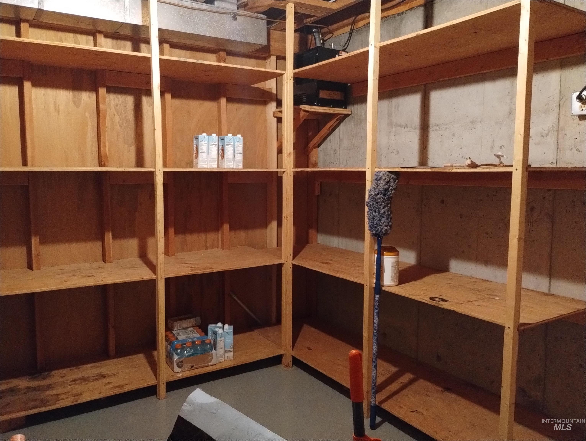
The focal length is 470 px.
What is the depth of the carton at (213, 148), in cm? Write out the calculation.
Opposite edges: (213, 133), (213, 168)
Physical span: about 21.0 cm
Span in the image = 168 - 133 = 35 px
Distance = focal length * physical span / span in the image = 470 * 21.0 / 35 = 282.0 cm
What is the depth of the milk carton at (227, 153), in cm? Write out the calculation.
Opposite edges: (227, 135), (227, 168)
Physical span: about 20.7 cm
Span in the image = 168 - 135 = 33 px
Distance = focal length * physical span / span in the image = 470 * 20.7 / 33 = 294.8 cm
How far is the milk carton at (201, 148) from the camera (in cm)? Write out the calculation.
Opposite edges: (200, 134), (200, 168)
Physical span: about 20.2 cm
Span in the image = 168 - 134 = 34 px
Distance = focal length * physical span / span in the image = 470 * 20.2 / 34 = 279.2 cm
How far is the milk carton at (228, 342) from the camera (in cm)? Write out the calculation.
Opposite edges: (228, 324), (229, 360)
Physical span: about 23.2 cm
Span in the image = sqrt((229 - 228)^2 + (360 - 324)^2) = 36 px
Distance = focal length * physical span / span in the image = 470 * 23.2 / 36 = 302.9 cm
